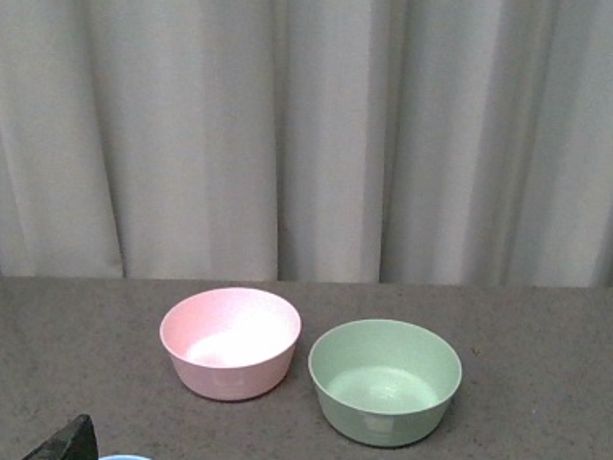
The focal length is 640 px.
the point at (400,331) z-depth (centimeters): 55
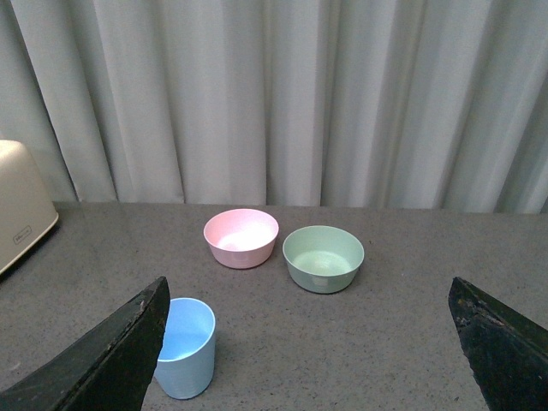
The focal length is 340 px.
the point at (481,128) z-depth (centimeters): 65
